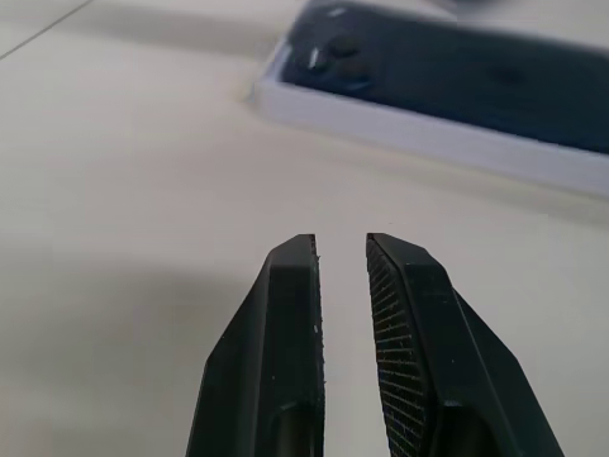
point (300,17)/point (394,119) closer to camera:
Point (394,119)
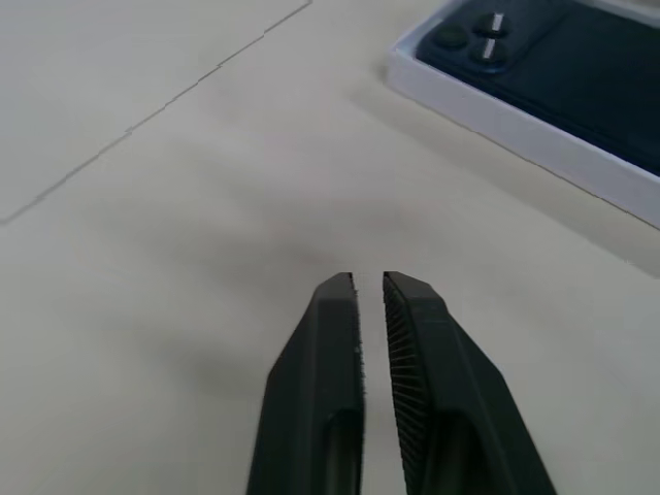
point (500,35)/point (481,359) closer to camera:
Point (481,359)
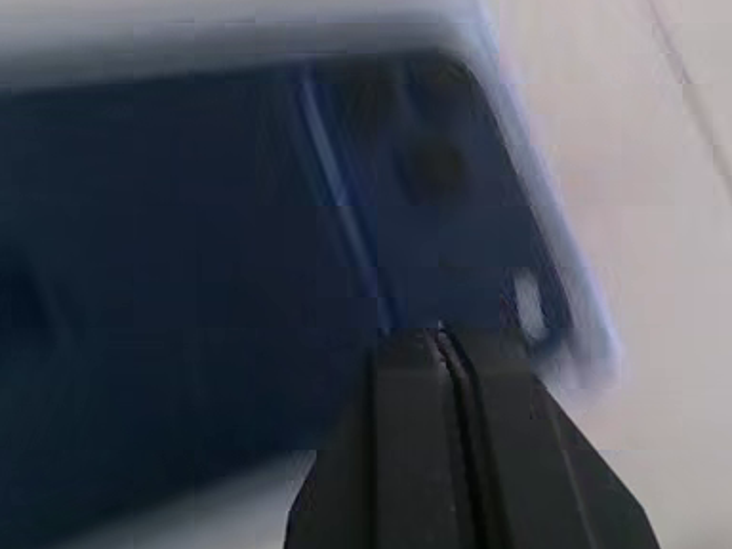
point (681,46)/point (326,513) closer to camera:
Point (326,513)
